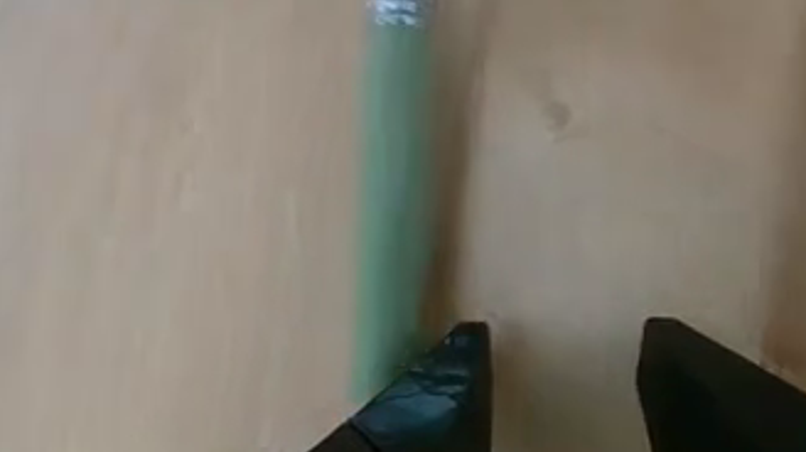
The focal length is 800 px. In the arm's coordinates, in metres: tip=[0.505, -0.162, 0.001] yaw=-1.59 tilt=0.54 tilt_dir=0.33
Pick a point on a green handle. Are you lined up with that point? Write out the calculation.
Green handle: at (394, 195)
Going straight down, the gripper lands at: (564, 365)
Error right in the picture ≈ -0.024 m
Error up in the picture ≈ 0.025 m
Picture right, in the arm's axes = (cos(yaw), sin(yaw)) = (cos(-1.59), sin(-1.59)) = (-0.019, -1.000)
Picture up, in the arm's axes = (-sin(yaw), cos(yaw)) = (1.000, -0.019)
Move = error right · picture right + error up · picture up = -0.024 · (-0.019, -1.000) + 0.025 · (1.000, -0.019) = (0.025, 0.024) m
New position = tip + move = (0.505, -0.162) + (0.025, 0.024) = (0.530, -0.138) m
Distance to move = √(0.025² + 0.024²) = 0.035 m
Lined up (within 0.02 m)? 0.035 ≥ 0.02, so no
